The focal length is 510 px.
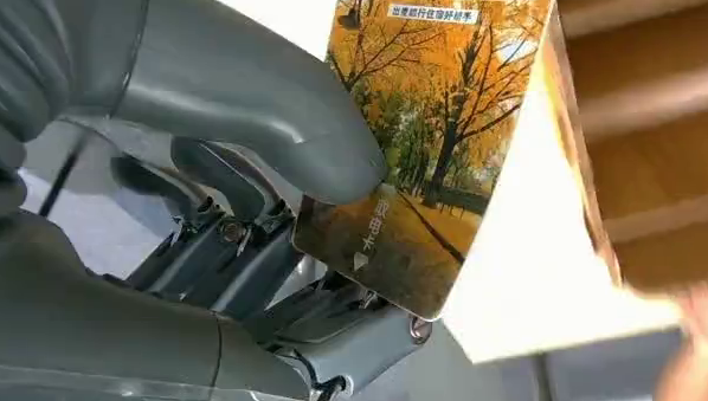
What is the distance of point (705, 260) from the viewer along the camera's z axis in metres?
0.206

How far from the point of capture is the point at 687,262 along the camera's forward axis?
209mm

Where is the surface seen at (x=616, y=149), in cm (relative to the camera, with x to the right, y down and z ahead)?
(12.1, -2.3, 22.9)

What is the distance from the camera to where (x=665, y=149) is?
0.719ft

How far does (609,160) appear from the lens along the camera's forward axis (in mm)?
229

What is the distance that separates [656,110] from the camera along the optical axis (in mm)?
225

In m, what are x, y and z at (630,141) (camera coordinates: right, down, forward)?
(0.127, -0.027, 0.228)

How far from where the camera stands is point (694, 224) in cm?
21.2

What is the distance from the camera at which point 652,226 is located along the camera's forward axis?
0.215 metres

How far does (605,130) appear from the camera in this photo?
23.4 centimetres

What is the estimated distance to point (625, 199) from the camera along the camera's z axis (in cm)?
21.7
